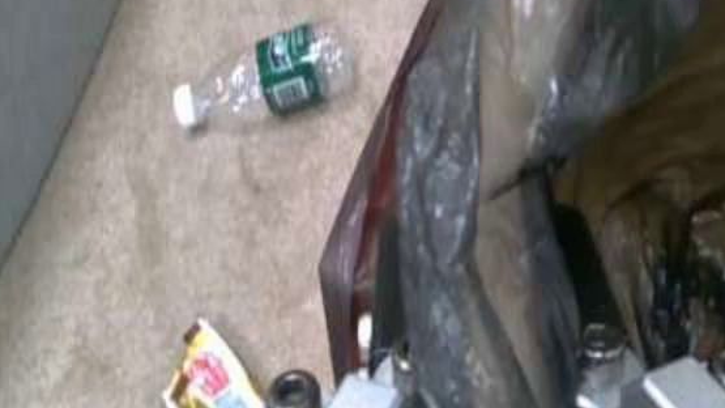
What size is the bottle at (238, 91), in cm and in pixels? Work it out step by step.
Actual size ≈ 19.0 cm
Endpoints: (175, 117), (345, 49)
Size in pixels = √((345 - 175)² + (117 - 49)²) = 183 px
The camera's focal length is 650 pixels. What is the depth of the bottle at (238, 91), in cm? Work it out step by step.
Depth = focal length · actual size / size in pixels = 650 · 19.0 / 183 = 67.5 cm
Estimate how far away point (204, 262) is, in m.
0.641
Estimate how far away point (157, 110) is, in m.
0.743
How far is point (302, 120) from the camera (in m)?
0.709
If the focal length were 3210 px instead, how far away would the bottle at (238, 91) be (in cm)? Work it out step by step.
Depth = focal length · actual size / size in pixels = 3210 · 19.0 / 183 = 333.3 cm
